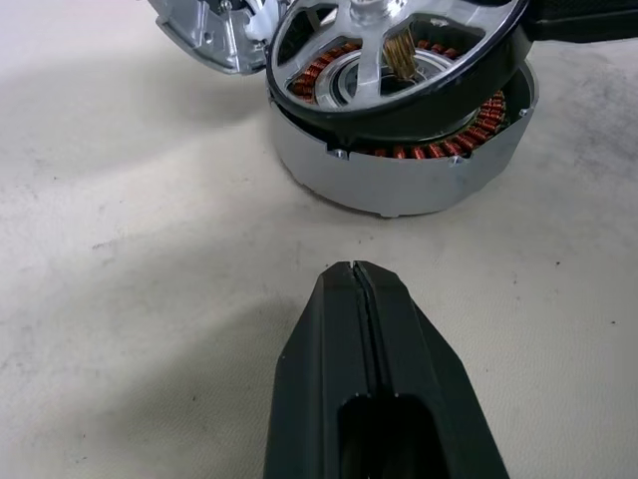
Camera distance of point (x=239, y=367)?
[A] 10.5 centimetres
[B] 4.9 centimetres
[A] 10.5 centimetres
Do you think point (x=67, y=217) or point (x=607, y=375) is closer to the camera?
[A] point (x=67, y=217)
[B] point (x=607, y=375)
[B] point (x=607, y=375)
Please tell me the depth of point (x=626, y=286) as seen from the camera.
[A] 11.5 centimetres
[B] 43.0 centimetres
[C] 22.2 centimetres
[D] 6.0 centimetres
[A] 11.5 centimetres
How far back from the lens is point (x=211, y=243)?
[A] 38.2 centimetres
[B] 13.0 centimetres
[C] 22.3 centimetres
[D] 65.5 centimetres
[B] 13.0 centimetres
Is point (x=424, y=292) less than 7 centimetres from the camera?
[A] No
[B] Yes
[A] No
Checking: how far is point (x=553, y=173) from my camera right now?
[A] 6.7 centimetres
[B] 30.8 centimetres
[C] 3.2 centimetres
[D] 14.4 centimetres
[D] 14.4 centimetres
How far does point (x=424, y=292) sit from point (x=626, y=286)?
[A] 2.9 centimetres
[B] 6.1 centimetres
[B] 6.1 centimetres
Distance, point (x=607, y=375) to point (x=67, y=217)?
[A] 32.6 centimetres
[B] 17.6 centimetres
[B] 17.6 centimetres
